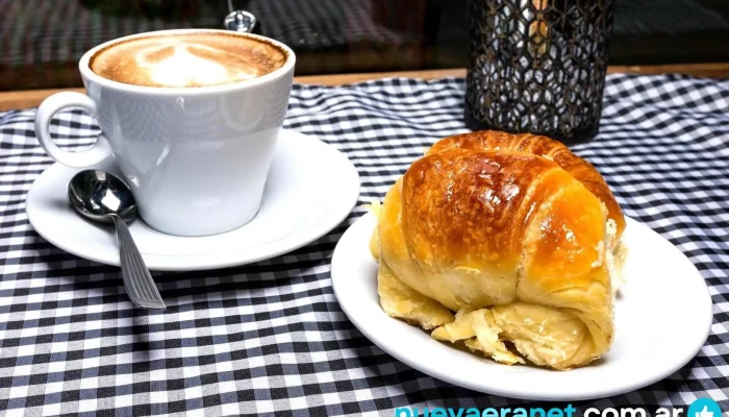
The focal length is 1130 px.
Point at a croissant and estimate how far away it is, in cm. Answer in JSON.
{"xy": [503, 248], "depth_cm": 42.7}
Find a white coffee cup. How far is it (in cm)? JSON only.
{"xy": [181, 142], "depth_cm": 50.4}
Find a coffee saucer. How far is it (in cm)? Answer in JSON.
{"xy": [273, 229], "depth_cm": 54.0}
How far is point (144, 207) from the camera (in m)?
0.538
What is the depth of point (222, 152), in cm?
51.6
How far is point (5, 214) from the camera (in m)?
0.581
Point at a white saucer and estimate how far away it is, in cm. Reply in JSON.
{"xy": [631, 358], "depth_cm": 43.1}
